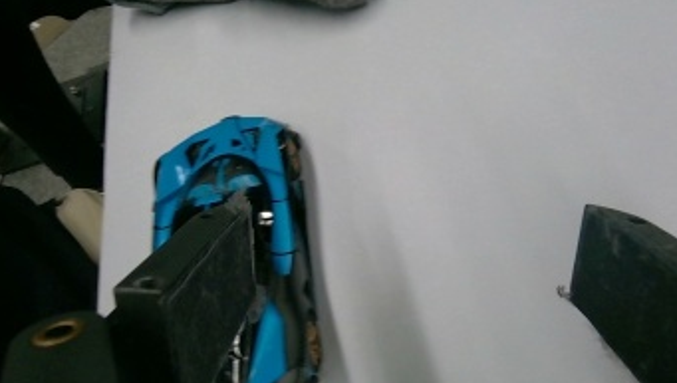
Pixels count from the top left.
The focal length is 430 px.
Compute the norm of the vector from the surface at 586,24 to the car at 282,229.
about 7.6 inches
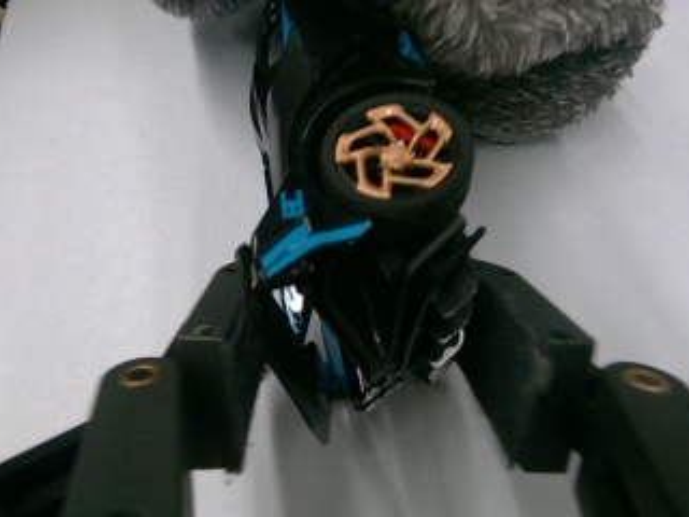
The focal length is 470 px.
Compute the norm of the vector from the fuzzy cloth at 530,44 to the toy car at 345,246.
about 3.1 inches
